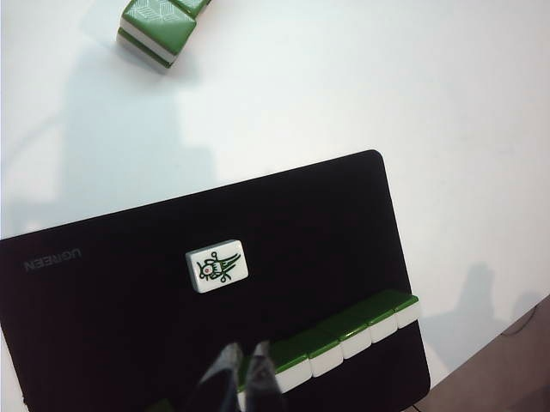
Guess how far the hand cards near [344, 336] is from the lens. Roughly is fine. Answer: 35 cm
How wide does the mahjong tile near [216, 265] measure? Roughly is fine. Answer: 5 cm
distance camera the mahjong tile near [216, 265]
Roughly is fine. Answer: 31 cm
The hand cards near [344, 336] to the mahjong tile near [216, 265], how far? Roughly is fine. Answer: 13 cm
